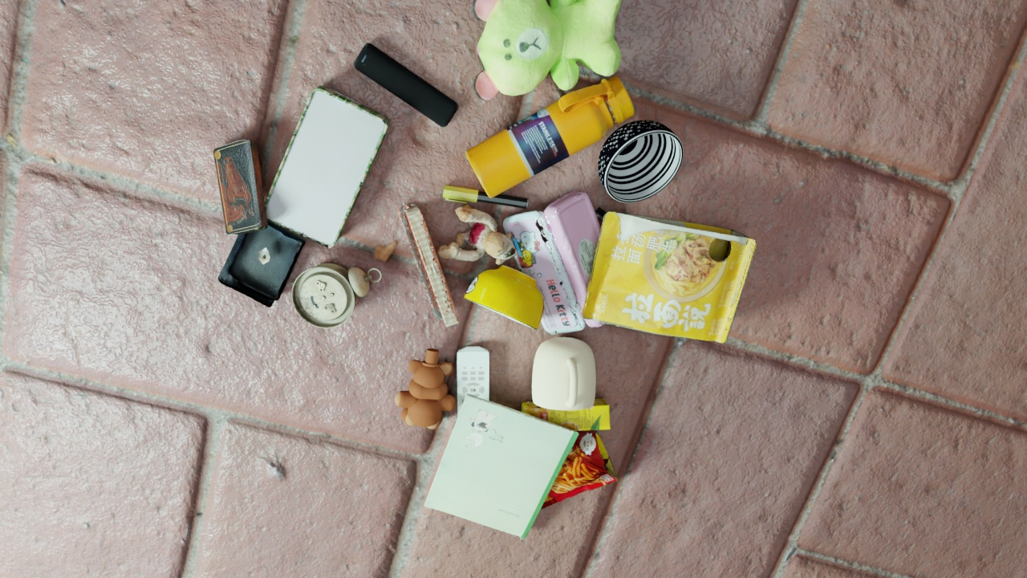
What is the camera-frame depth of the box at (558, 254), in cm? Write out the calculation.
Edge pixels: (550, 203), (597, 327)
Actual span across the line of sight ≈ 19.5 cm
Span in pixels = √((597 - 550)² + (327 - 203)²) = 133 px
Focal length ≈ 740 px
Depth = focal length · actual span / span in pixels = 740 · 19.5 / 133 = 108.5 cm
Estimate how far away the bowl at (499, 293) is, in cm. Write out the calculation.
Edge pixels: (471, 283), (542, 315)
Actual span across the line of sight ≈ 11.4 cm
Span in pixels = √((542 - 471)² + (315 - 283)²) = 78 px
Depth = focal length · actual span / span in pixels = 740 · 11.4 / 78 = 108.2 cm
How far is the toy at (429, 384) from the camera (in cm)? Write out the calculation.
Edge pixels: (431, 348), (431, 430)
Actual span across the line of sight ≈ 12.7 cm
Span in pixels = 430 - 348 = 82 px
Depth = focal length · actual span / span in pixels = 740 · 12.7 / 82 = 114.6 cm
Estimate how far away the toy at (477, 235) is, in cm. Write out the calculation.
Edge pixels: (437, 249), (513, 249)
Actual span across the line of sight ≈ 10.9 cm
Span in pixels = 513 - 437 = 76 px
Depth = focal length · actual span / span in pixels = 740 · 10.9 / 76 = 106.1 cm
